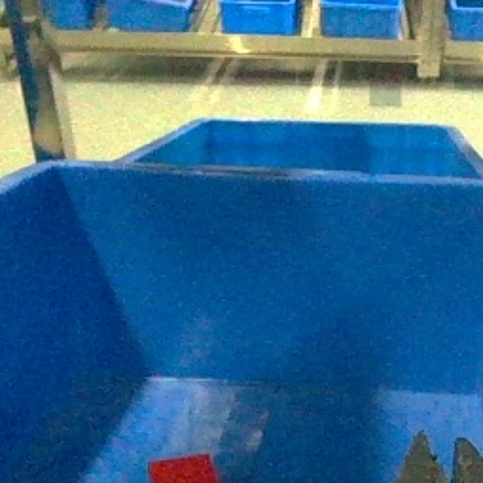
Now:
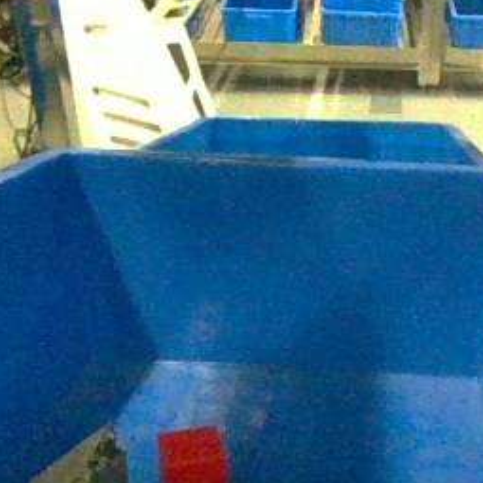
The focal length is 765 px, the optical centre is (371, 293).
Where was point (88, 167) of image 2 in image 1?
[78, 181]
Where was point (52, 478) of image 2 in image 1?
on the gripper
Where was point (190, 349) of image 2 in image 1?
[184, 365]
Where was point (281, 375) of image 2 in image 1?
[277, 393]
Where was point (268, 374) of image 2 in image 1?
[263, 391]
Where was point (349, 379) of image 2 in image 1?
[347, 397]
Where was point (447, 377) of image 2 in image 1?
[447, 394]
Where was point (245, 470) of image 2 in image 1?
out of view
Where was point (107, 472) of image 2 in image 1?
on the gripper
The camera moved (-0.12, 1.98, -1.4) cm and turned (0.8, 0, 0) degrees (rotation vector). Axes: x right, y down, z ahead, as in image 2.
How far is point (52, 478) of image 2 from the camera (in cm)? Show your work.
Same point in image 1: it moves with the camera, so can't triangulate
Estimated depth ≈ 8.7 cm
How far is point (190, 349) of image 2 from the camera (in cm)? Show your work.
Same point in image 1: (184, 365)
Lens distortion: small
Corrected for the turn = (184, 365) rotated by (-0.8, 0, 0) degrees = (184, 376)
Shift in y = 376 − 349 = 27 px
Pixels from centre = 376 − 293 = 83 px
Depth = (focal length × move down − pixels from centre × move ahead) / shift = (765 × 1.98 − 83 × (-1.4)) / 27 = (1514.7 − (-116.2)) / 27 = 1630.9 / 27 = 60.4 cm
